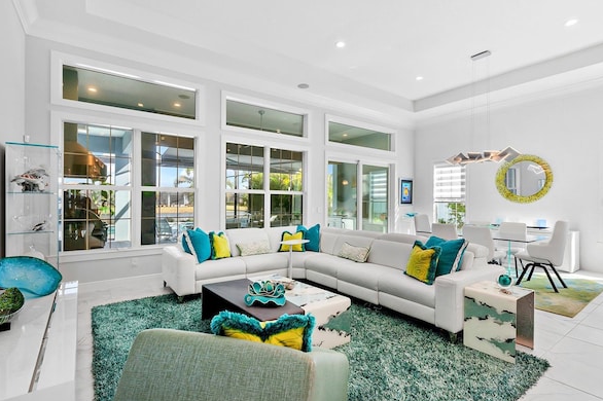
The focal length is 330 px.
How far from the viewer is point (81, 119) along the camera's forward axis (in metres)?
4.37

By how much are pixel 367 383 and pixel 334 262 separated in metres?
2.09

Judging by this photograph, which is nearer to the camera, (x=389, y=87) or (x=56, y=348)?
(x=56, y=348)

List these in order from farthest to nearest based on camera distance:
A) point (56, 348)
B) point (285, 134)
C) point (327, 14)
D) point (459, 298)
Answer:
1. point (285, 134)
2. point (327, 14)
3. point (459, 298)
4. point (56, 348)

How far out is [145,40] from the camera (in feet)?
14.5

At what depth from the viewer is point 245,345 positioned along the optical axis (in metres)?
1.11

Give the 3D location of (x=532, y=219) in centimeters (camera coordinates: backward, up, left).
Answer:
(-626, -37, -446)

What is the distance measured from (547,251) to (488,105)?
3.62m

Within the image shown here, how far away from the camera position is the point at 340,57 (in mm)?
5244

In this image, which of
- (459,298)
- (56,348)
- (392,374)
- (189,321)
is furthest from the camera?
(189,321)

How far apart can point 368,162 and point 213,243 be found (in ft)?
15.0

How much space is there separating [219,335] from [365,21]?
4.25 metres

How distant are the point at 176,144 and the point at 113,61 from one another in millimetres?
1348

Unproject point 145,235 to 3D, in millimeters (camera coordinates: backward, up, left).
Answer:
(-4976, -531, 2330)

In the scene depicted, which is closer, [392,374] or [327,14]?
[392,374]

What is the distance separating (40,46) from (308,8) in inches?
129

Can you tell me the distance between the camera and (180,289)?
3.76 metres

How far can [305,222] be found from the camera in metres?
6.60

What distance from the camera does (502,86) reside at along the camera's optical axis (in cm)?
591

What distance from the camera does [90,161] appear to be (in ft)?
14.9

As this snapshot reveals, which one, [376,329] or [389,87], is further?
[389,87]

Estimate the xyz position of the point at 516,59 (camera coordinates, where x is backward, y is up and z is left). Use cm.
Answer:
(-527, 229, -348)

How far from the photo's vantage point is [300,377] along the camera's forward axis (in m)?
1.01
